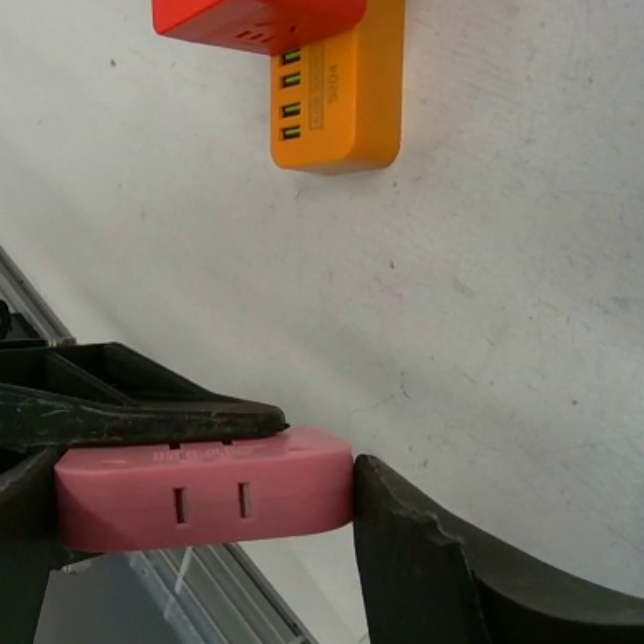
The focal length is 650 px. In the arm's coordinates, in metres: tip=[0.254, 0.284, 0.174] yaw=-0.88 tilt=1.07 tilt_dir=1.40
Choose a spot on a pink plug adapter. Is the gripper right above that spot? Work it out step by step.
Pink plug adapter: at (204, 492)
Spot straight below the gripper: (534, 398)
Error right in the image ≈ 0.014 m, after correcting for the viewing angle (in raw pixels, the point is left of the landing spot)
Error up in the image ≈ 0.000 m
Image right, in the arm's axes = (cos(yaw), sin(yaw)) = (cos(-0.88), sin(-0.88)) = (0.637, -0.771)
Image up, in the arm's axes = (-sin(yaw), cos(yaw)) = (0.771, 0.637)
Move = error right × image right + error up × image up = 0.014 × (0.637, -0.771) + 0.000 × (0.771, 0.637) = (0.009, -0.011) m
Goal = tip + move = (0.254, 0.284) + (0.009, -0.011) = (0.263, 0.273) m
Distance to move = √(0.009² + (-0.011)²) = 0.014 m
Lined up (within 0.02 m)? 0.014 < 0.02, so yes
